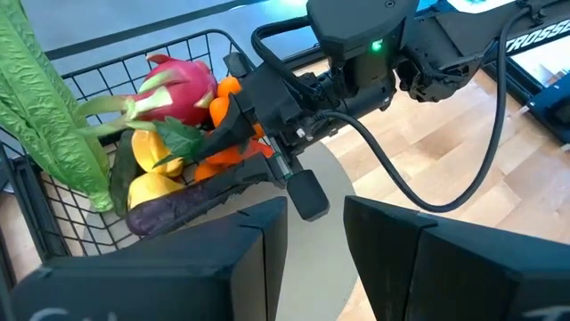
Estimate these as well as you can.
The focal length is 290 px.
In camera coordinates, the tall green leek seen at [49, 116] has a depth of 28 cm.
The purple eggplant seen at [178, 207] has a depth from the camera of 30 cm.
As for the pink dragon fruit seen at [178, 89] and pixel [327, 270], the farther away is pixel [327, 270].
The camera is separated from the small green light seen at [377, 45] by 20 cm.
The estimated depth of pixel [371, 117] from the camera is 54 cm.
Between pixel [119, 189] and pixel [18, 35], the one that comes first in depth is pixel [18, 35].
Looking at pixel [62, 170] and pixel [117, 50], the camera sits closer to pixel [62, 170].
